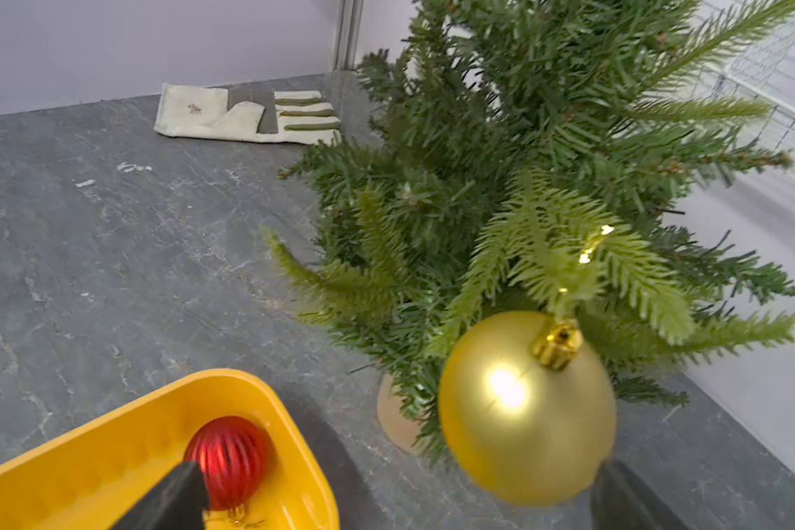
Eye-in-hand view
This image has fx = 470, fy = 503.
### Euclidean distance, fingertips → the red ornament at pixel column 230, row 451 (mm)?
269

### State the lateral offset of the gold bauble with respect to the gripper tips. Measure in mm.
37 to the right

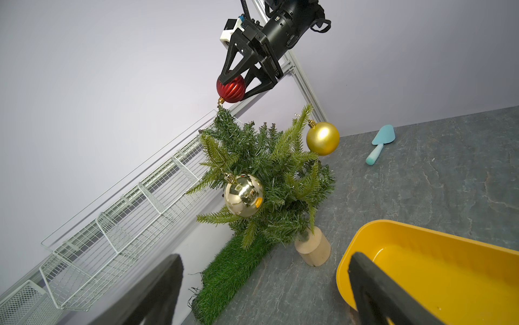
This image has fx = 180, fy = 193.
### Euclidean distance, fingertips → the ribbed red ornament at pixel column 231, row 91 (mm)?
300

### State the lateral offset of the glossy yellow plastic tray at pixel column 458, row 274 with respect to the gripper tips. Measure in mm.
299 to the right

